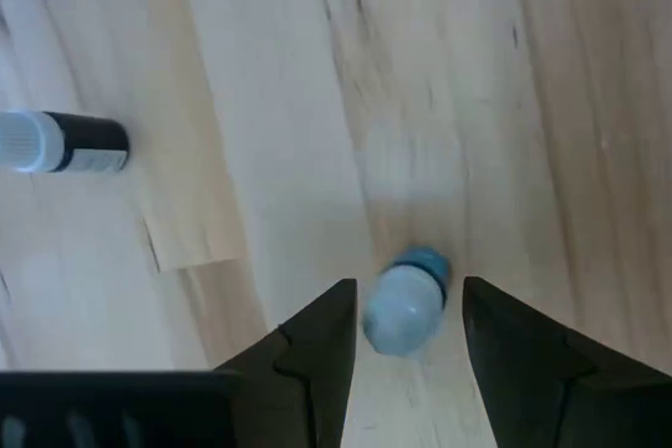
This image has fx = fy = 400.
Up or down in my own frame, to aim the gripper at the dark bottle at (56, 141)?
up

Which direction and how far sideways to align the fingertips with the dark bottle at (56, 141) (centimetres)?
left: 10.6 centimetres

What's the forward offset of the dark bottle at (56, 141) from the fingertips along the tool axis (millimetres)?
24 millimetres

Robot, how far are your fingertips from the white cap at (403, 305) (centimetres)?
1.6 centimetres

